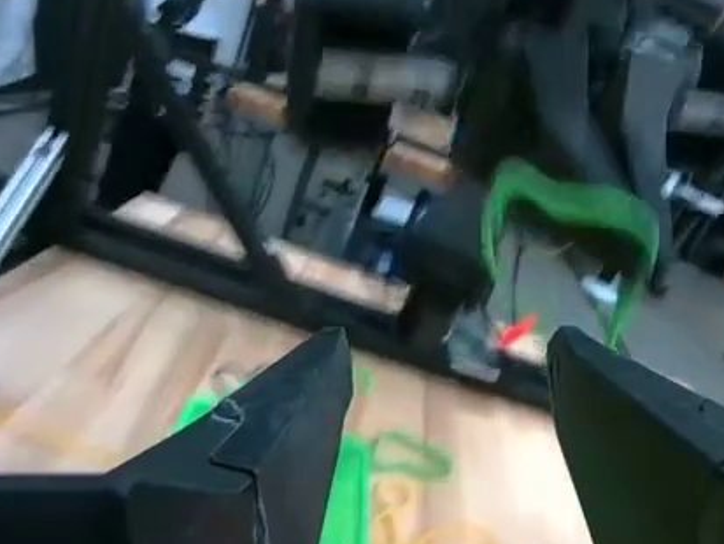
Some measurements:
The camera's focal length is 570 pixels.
Q: Find how much deeper the point at (316, 285) is than the point at (642, 481) in this image.
A: 548 mm.
Q: Find how much deeper the point at (717, 250) is than the point at (696, 372) in this image.
A: 1562 mm.
Q: Find how much deeper the point at (55, 229) is than the point at (339, 139) in this image.
A: 338 mm.
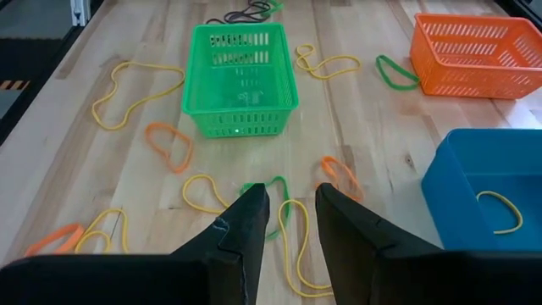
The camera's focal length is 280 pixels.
Q: Find how much deeper the point at (291, 54) is than the point at (493, 292) in this image.
A: 369 mm.
Q: Find how much deeper the point at (137, 119) is than the point at (514, 133) in this image.
A: 82 mm.
Q: Find how much deeper the point at (53, 16) is than the point at (455, 58) in this image.
A: 1546 mm.
